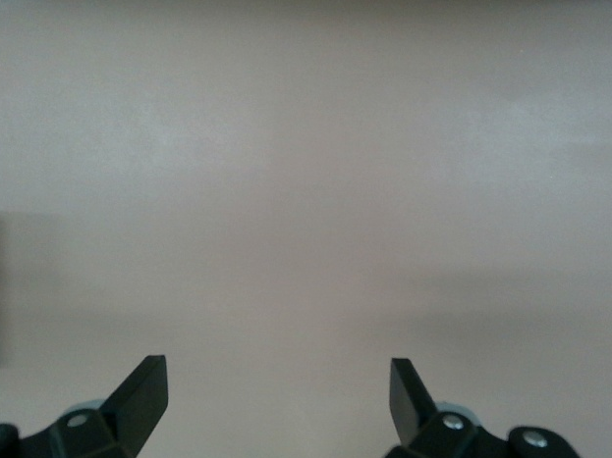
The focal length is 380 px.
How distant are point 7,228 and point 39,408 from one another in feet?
0.976

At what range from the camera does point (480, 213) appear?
1.894 ft

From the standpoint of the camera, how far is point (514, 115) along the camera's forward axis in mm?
563

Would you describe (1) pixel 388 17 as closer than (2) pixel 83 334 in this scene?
Yes

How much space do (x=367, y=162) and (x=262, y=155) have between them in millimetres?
159

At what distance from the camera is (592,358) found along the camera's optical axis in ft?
1.954

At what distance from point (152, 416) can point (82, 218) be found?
544mm

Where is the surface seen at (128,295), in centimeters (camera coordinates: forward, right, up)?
(59.7, -28.0, -10.5)

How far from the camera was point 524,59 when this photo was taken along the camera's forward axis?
0.555 metres

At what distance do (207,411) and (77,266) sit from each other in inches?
12.23

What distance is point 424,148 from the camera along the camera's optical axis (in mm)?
569

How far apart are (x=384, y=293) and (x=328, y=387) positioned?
0.580ft

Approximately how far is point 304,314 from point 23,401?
0.480m

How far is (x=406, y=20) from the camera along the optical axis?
1.811 feet

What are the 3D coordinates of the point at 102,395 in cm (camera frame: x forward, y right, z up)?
(61.0, -32.8, -27.0)

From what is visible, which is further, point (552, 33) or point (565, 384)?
point (565, 384)

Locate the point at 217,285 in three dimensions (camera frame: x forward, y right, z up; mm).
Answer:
(593, -137, -89)

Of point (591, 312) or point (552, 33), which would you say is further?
point (591, 312)

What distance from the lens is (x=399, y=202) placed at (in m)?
0.578

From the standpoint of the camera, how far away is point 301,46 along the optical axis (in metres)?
0.558

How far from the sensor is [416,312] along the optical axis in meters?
0.593
